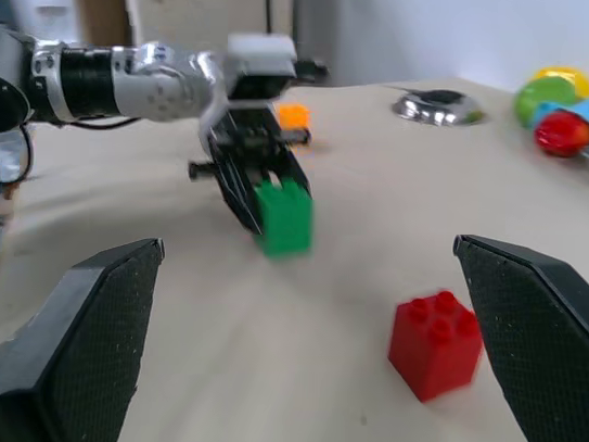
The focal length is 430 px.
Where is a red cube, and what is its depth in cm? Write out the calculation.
Position in the image: (436, 343)
Endpoints: (416, 298), (454, 390)
Size in pixels = √((454 - 416)² + (390 - 298)²) = 100 px
Actual size ≈ 4.9 cm
Distance = focal length × actual size / size in pixels = 430 × 4.9 / 100 = 21.1 cm
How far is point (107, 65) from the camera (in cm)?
33.7
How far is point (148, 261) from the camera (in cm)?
9.4
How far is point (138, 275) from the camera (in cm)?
8.8
